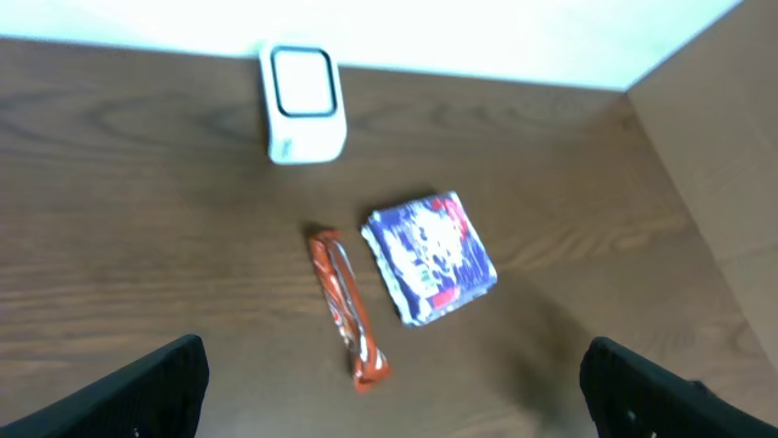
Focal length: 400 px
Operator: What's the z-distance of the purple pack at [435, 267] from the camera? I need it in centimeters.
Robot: 44.0cm
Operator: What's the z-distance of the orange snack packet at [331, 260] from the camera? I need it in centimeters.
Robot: 42.0cm
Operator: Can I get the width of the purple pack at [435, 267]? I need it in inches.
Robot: 4.9in
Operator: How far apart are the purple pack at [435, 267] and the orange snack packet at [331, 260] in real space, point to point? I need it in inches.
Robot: 4.5in
